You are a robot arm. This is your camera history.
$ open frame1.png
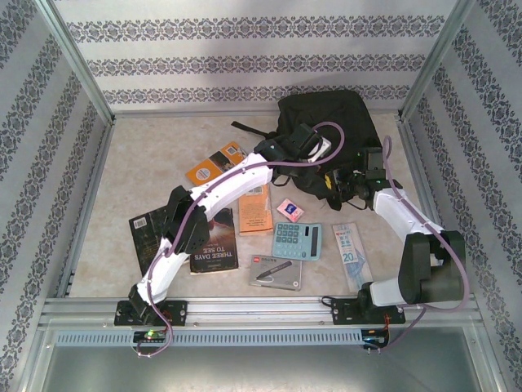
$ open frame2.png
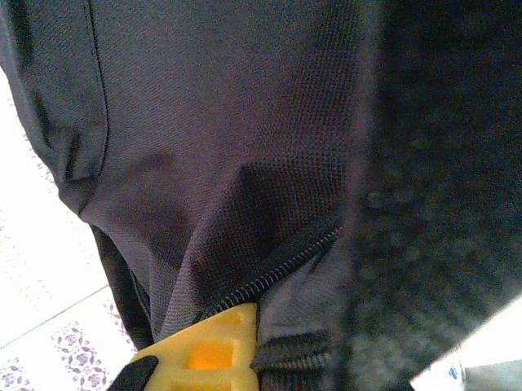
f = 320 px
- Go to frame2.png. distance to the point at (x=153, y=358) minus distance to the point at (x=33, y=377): -67.3 cm
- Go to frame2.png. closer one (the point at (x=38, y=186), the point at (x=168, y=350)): the point at (x=168, y=350)
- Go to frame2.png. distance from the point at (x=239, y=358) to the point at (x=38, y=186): 58.5 cm
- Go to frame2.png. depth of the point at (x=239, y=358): 6.3 cm
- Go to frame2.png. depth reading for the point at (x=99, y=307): 85.8 cm
